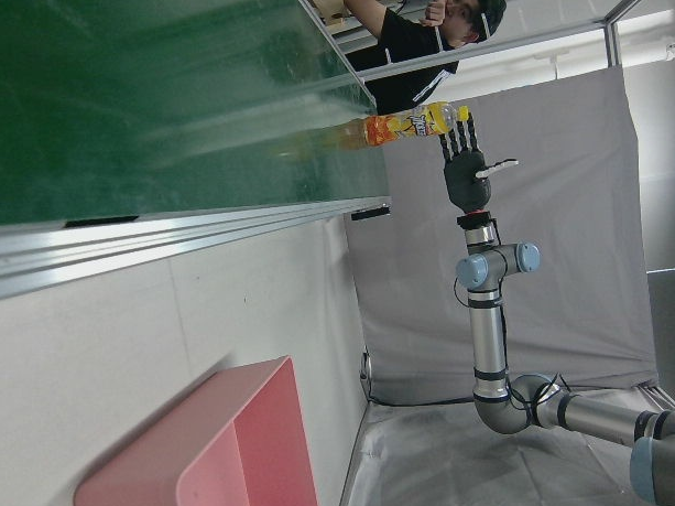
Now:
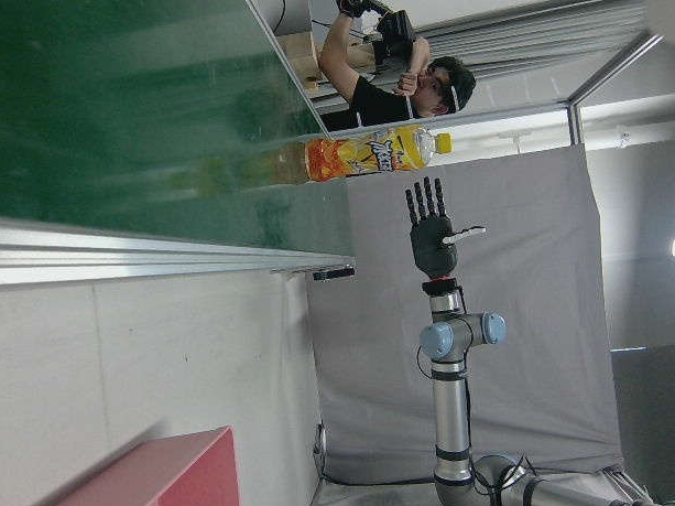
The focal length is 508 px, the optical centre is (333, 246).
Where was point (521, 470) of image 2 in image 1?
[555, 386]
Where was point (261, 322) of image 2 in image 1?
[306, 263]
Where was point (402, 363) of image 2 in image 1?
[440, 293]
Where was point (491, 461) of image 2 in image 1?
[527, 380]
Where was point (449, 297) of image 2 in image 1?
[484, 229]
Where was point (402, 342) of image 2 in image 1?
[439, 274]
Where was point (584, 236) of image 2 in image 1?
[620, 160]
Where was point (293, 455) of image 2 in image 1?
[342, 381]
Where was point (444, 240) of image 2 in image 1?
[477, 175]
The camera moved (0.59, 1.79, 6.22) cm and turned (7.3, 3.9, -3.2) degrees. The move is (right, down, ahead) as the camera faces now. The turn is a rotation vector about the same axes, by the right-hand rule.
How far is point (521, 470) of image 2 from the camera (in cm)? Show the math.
Same point in image 1: (555, 386)
Lens distortion: small
Corrected for the turn = (555, 386) rotated by (-7.3, -3.9, 3.2) degrees = (514, 465)
Disparity in x = 514 − 521 = -7 px, too small to triangulate
Depth by eye ≈ 119.8 cm
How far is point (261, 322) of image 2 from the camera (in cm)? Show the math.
Same point in image 1: (306, 263)
Lens distortion: small
Corrected for the turn = (306, 263) rotated by (-7.3, -3.9, 3.2) degrees = (268, 326)
Disparity in x = 268 − 261 = 7 px, too small to triangulate
Depth by eye ≈ 113.5 cm
